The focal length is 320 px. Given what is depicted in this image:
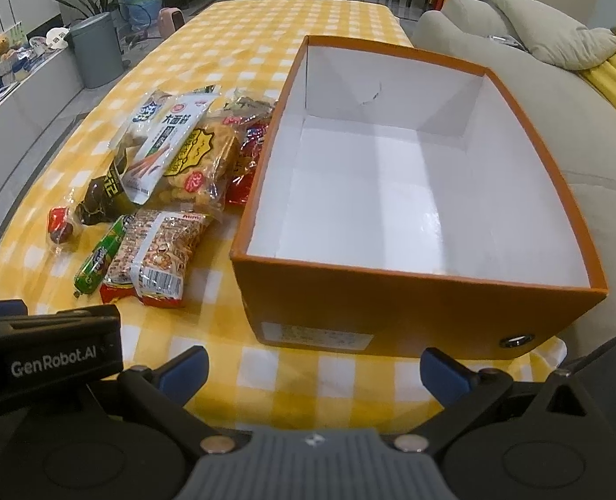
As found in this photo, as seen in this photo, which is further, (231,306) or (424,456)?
(231,306)

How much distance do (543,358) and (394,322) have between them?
0.175 m

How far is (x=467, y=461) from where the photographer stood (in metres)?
0.045

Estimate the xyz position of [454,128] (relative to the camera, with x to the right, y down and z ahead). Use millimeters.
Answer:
(183, -156, 366)

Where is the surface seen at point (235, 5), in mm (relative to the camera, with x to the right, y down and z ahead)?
(-230, -775, 807)

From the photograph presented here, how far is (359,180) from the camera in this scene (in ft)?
1.071

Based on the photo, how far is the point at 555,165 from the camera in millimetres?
189

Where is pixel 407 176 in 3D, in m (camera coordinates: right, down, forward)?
(0.105, -0.078, 0.333)

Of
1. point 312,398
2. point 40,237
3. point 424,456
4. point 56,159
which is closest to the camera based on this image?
point 424,456

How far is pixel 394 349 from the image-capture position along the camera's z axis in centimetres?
20.8

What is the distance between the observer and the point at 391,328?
18.0 centimetres

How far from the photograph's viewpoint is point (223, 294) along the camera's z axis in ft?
0.825

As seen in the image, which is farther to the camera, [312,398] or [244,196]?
[244,196]

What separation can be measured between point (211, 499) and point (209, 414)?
18.4 centimetres

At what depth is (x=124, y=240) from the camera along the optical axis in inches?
9.78

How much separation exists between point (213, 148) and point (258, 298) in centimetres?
16.8

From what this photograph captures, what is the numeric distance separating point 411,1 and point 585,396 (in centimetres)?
372.1

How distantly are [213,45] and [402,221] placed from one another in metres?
0.553

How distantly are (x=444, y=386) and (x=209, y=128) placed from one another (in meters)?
0.286

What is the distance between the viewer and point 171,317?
0.782 feet

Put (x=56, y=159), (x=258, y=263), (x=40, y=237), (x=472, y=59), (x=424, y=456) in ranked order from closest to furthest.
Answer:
1. (x=424, y=456)
2. (x=258, y=263)
3. (x=40, y=237)
4. (x=56, y=159)
5. (x=472, y=59)

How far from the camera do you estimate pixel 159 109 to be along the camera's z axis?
32.2 cm

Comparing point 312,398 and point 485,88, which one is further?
point 485,88
